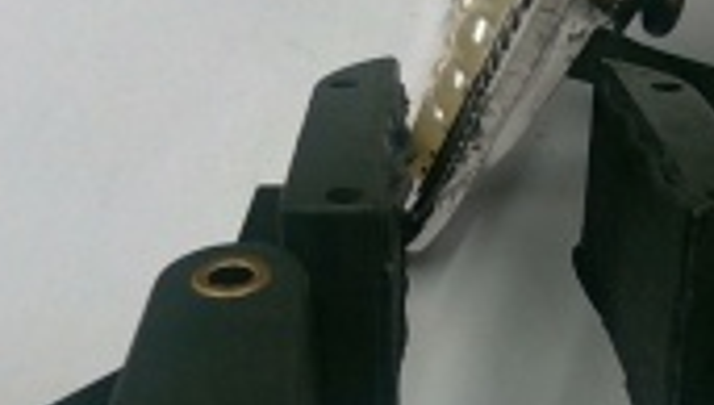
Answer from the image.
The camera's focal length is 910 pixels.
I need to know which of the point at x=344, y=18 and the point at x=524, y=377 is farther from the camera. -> The point at x=344, y=18.
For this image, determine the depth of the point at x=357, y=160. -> 8.9 centimetres.
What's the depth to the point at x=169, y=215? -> 17.7 centimetres.
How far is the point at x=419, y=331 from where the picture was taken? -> 15.0 centimetres.
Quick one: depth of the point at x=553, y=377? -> 13.9 centimetres.
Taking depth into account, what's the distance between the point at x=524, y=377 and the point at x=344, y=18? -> 9.3 centimetres.
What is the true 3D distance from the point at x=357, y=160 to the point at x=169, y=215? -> 9.5 centimetres.
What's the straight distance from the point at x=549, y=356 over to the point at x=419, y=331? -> 2.2 centimetres.
